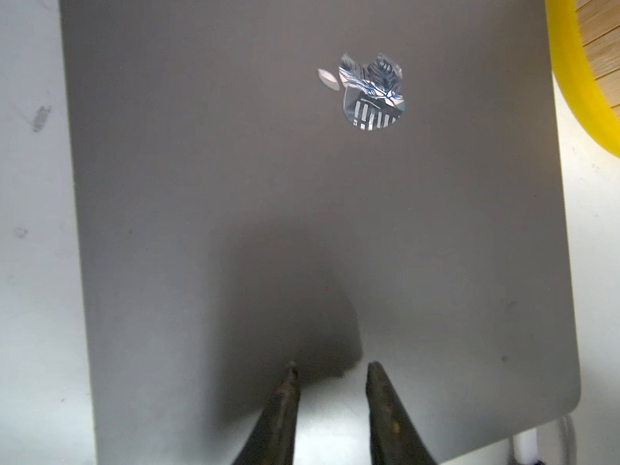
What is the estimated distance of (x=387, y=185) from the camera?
0.356 feet

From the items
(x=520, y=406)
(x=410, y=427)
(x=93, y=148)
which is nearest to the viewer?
(x=410, y=427)

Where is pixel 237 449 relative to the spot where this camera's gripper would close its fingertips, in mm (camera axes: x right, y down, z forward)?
(-34, 25, 2)

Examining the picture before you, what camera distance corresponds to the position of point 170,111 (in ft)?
0.309

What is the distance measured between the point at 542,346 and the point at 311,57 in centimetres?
16.9

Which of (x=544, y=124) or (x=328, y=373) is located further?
(x=544, y=124)

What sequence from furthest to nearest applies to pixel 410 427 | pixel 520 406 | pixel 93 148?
pixel 520 406 > pixel 93 148 > pixel 410 427

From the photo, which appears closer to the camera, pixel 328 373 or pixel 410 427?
pixel 410 427

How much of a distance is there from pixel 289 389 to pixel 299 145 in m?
0.079

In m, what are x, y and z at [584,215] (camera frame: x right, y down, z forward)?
(0.168, -0.010, 0.146)

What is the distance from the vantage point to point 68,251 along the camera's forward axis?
0.099m

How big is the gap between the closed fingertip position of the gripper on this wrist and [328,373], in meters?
0.009

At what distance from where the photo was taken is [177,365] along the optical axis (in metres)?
0.094

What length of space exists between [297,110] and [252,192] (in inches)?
1.38

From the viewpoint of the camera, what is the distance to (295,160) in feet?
0.333

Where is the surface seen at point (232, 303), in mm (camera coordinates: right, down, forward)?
(-28, 24, 98)

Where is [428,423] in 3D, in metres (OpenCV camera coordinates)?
(0.052, 0.078, 0.112)

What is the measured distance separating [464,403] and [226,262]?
0.121 meters

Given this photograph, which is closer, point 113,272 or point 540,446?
point 113,272

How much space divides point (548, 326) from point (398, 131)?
0.121 meters

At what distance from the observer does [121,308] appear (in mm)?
91

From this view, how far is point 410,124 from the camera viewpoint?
110mm

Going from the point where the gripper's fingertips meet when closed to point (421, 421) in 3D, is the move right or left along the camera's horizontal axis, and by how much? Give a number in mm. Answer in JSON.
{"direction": "right", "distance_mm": 41}

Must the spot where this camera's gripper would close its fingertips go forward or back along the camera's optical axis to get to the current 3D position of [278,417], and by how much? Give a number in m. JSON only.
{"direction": "back", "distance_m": 0.025}

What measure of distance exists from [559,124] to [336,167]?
0.150 m

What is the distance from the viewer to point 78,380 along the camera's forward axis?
0.099 metres

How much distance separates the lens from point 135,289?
9.2cm
